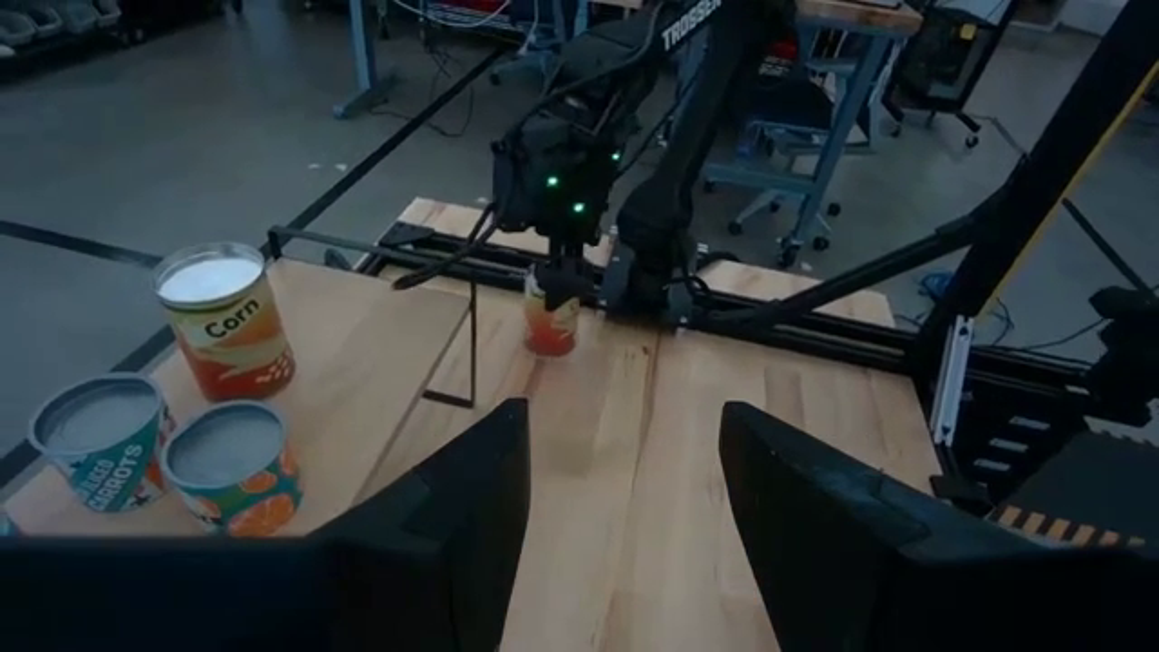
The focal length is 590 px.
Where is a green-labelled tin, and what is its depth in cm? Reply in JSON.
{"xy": [227, 460], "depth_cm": 33.6}
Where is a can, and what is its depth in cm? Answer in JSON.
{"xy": [210, 283], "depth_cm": 38.1}
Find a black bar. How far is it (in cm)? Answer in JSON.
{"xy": [98, 252], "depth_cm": 214.8}
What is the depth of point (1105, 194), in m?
3.488
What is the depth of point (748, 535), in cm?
9.4
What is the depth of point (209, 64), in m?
3.650
